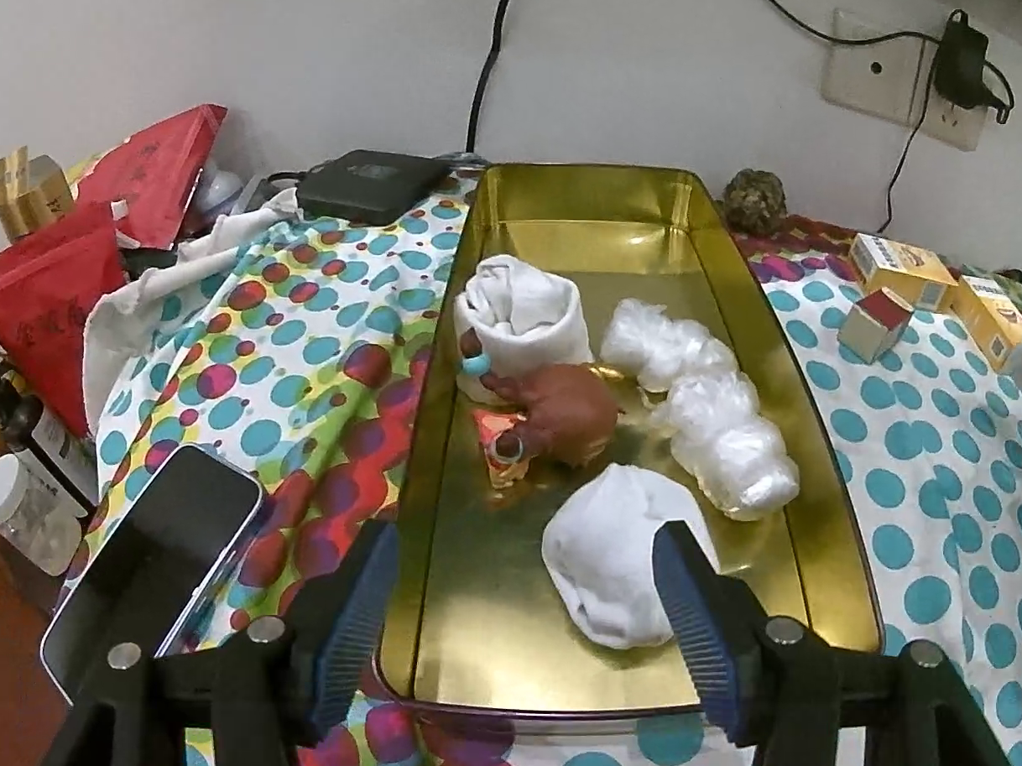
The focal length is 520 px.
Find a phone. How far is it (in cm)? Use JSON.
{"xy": [162, 569], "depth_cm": 17.8}
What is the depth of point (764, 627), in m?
0.07
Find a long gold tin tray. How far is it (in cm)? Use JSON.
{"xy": [479, 629], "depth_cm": 17.7}
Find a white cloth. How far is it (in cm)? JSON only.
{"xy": [600, 538], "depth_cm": 15.7}
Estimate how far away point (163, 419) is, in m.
0.25
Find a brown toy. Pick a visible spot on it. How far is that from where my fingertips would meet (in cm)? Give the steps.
Where the fingertips would meet: pixel (524, 522), depth ~ 13.1 cm
Brown toy: pixel (567, 402), depth ~ 20.4 cm
Forward = object depth - fingertip depth = 20.4 - 13.1 = 7.3 cm
Right of the fingertips ~ 1.7 cm
Down from the fingertips ~ -2.9 cm
Straight-line distance = sqrt(forward**2 + right**2 + down**2) = sqrt(7.3**2 + 1.7**2 + (-2.9)**2) = 8.0 cm
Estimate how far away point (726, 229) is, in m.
0.28
